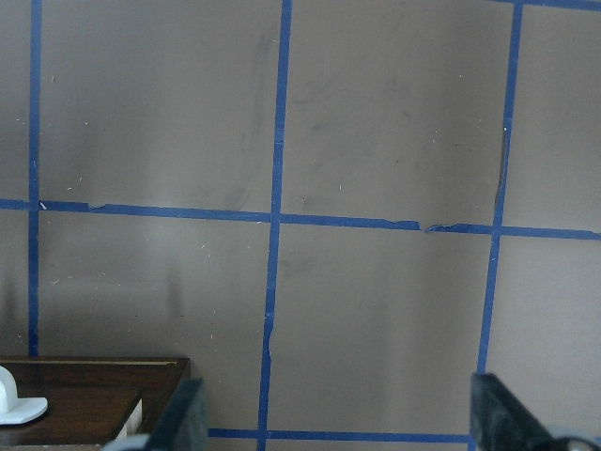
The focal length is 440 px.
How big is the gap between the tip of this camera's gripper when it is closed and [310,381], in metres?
0.34

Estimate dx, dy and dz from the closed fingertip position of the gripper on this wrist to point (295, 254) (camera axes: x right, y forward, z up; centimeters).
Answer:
(-1.9, 30.1, 2.9)

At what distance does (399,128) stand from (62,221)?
0.36m

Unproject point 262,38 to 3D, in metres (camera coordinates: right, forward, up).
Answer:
(-0.039, 0.435, 0.188)

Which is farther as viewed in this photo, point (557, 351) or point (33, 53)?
point (557, 351)

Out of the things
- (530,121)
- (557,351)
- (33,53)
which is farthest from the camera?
(557,351)

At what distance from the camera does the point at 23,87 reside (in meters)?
0.43

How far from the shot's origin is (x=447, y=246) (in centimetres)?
47.0

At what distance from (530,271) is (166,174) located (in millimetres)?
403

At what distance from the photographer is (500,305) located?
1.578 feet

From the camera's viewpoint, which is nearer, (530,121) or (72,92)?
(72,92)

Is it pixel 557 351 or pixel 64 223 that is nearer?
pixel 64 223

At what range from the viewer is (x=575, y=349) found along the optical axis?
1.615ft

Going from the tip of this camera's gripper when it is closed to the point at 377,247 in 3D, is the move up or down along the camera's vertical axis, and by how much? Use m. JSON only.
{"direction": "up", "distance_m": 0.036}

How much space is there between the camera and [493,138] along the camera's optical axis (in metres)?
0.46

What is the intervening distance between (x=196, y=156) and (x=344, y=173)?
152 millimetres

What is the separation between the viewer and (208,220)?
453 mm

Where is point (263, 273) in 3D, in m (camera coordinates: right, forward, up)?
(-0.041, 0.462, -0.049)

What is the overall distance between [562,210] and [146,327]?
18.29 inches

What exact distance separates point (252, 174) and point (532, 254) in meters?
0.32

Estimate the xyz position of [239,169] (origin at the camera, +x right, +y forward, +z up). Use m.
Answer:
(-0.063, 0.448, 0.059)

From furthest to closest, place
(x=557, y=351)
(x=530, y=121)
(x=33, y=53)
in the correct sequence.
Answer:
(x=557, y=351) → (x=530, y=121) → (x=33, y=53)

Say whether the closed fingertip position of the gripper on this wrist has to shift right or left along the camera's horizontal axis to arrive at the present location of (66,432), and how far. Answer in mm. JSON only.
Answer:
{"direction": "left", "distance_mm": 192}

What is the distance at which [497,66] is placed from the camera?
45.1 centimetres

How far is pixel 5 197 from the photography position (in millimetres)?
438

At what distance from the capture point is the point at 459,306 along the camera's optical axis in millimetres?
479

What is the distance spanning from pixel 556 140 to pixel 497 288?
0.17 m
